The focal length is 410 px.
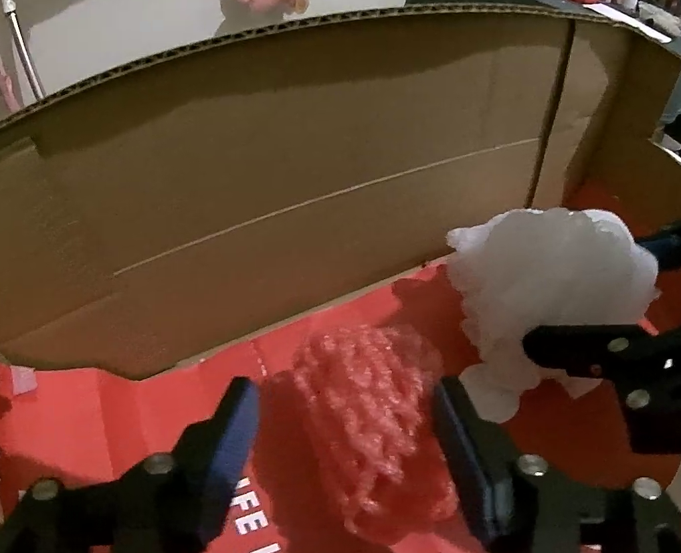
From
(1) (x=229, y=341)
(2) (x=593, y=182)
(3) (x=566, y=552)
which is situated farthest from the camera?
(2) (x=593, y=182)

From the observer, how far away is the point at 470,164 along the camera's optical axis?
0.583 ft

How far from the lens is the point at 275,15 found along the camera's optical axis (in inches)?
33.94

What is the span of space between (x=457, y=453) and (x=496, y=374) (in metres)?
0.095

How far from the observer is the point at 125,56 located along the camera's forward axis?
0.752 m

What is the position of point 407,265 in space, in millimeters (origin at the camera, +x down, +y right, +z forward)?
(-6, 35, 214)

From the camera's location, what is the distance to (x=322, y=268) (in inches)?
7.27

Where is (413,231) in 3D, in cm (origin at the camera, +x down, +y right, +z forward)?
(-2.2, 3.5, 19.6)

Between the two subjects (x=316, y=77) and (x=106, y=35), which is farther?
(x=106, y=35)

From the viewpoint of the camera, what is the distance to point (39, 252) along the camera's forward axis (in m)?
0.110

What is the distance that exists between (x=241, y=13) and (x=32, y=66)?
1.647 feet

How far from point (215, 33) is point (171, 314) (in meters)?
0.924

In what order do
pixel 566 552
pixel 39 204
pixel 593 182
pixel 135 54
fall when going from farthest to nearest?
1. pixel 135 54
2. pixel 593 182
3. pixel 39 204
4. pixel 566 552

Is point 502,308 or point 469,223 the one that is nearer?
point 502,308

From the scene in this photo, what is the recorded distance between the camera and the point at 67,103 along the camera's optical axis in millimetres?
86

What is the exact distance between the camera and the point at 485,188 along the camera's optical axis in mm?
197

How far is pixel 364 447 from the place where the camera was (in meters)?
0.118

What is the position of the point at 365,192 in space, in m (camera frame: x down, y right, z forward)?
(-0.034, 0.010, 0.163)

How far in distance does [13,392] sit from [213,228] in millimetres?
111

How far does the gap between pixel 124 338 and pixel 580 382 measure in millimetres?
200

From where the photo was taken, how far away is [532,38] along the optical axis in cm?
13.7

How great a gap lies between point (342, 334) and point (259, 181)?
0.201 feet

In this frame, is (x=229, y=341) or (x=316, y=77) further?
(x=229, y=341)
